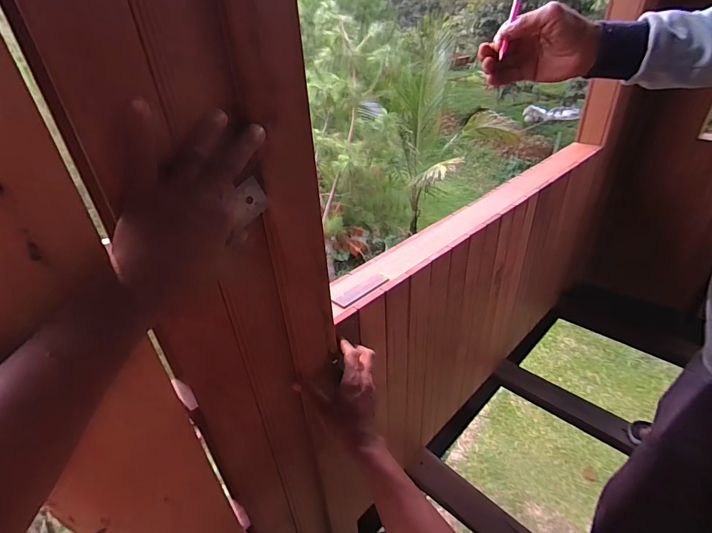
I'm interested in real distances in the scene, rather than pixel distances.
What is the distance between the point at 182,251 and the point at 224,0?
0.208m

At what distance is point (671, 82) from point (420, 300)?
47.0cm

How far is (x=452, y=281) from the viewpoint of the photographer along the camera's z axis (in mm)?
826

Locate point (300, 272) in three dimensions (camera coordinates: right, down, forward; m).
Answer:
(-0.070, 0.009, 0.490)

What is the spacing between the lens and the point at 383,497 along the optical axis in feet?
1.624

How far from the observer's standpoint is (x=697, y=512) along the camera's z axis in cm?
50.7

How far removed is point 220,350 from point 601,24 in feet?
1.925

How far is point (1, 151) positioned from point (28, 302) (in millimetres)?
109

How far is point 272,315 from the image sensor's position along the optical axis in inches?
19.66

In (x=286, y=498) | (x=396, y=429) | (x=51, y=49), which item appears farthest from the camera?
(x=396, y=429)

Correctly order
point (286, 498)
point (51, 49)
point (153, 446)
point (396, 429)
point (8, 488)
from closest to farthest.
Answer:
point (8, 488) < point (51, 49) < point (153, 446) < point (286, 498) < point (396, 429)

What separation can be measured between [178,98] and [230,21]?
0.078 m

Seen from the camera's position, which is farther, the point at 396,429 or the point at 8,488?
the point at 396,429

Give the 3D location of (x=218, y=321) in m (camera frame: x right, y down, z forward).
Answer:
(-0.157, 0.065, 0.445)

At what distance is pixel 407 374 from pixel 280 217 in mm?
515

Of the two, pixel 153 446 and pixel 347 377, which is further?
pixel 347 377

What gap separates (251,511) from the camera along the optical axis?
62.5cm

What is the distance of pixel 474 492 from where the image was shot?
99.1 cm

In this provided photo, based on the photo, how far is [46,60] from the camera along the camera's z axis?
11.48 inches

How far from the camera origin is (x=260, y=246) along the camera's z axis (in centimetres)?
44.5

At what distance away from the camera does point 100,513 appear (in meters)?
0.407

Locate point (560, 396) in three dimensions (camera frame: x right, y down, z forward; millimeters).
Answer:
(673, 431, 1254)

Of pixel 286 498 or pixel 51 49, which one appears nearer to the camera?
pixel 51 49
